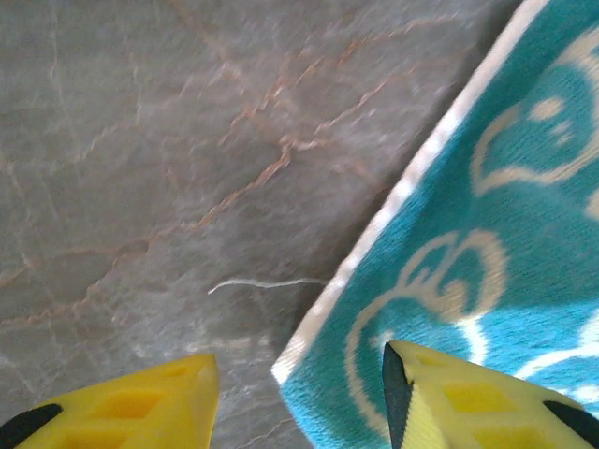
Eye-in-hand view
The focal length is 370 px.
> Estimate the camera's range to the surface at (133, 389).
About 0.071 metres.
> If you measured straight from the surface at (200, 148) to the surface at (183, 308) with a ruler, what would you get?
0.052 metres
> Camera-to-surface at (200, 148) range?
Close to 0.115 metres.
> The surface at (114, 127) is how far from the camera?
It's 0.111 metres away.
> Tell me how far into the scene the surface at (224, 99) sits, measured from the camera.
I'd say 0.113 metres.
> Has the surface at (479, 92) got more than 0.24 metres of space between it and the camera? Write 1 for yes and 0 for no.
0
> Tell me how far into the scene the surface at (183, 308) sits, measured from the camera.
0.121 metres or so.
